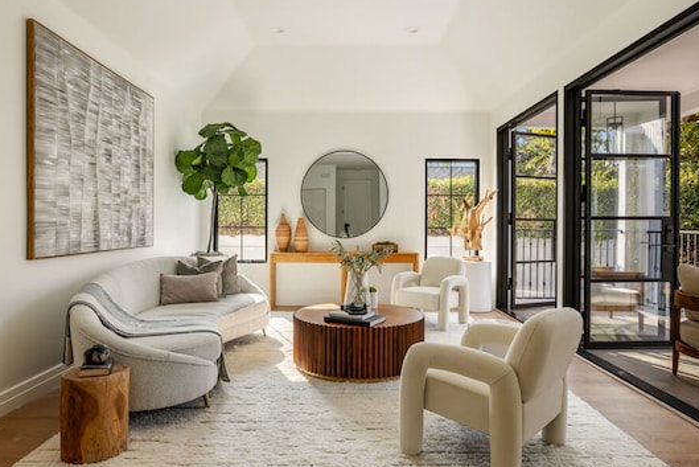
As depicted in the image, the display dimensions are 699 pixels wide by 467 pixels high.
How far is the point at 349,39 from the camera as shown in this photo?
5.70 meters

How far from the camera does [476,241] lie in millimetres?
6356

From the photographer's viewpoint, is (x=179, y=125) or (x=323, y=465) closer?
(x=323, y=465)

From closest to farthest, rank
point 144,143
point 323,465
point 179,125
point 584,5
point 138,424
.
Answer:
point 323,465, point 138,424, point 584,5, point 144,143, point 179,125

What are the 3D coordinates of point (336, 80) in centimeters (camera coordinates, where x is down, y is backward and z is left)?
(-199, -630, 17)

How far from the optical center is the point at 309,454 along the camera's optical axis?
97.0 inches

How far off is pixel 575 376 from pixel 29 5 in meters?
4.62

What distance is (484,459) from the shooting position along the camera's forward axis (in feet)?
7.90

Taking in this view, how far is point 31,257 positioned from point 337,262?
390cm

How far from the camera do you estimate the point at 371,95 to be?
6.52 m

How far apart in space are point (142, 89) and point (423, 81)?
344cm

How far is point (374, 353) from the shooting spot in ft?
11.7

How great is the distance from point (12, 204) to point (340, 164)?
4319mm

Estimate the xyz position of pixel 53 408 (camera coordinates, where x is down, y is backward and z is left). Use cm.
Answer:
(110, -309, 188)

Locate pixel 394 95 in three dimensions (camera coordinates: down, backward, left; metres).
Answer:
(-1.84, -6.51, -0.60)

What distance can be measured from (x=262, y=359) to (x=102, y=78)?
2.66 meters

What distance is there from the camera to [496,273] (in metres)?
6.53

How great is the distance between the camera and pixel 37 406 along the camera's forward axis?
3.11 meters

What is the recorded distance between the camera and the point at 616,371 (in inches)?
150

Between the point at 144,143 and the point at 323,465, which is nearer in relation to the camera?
the point at 323,465

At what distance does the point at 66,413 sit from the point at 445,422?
2.00 metres

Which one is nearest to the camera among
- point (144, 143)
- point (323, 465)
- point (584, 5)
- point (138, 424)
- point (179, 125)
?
point (323, 465)

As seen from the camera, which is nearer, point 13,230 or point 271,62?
point 13,230
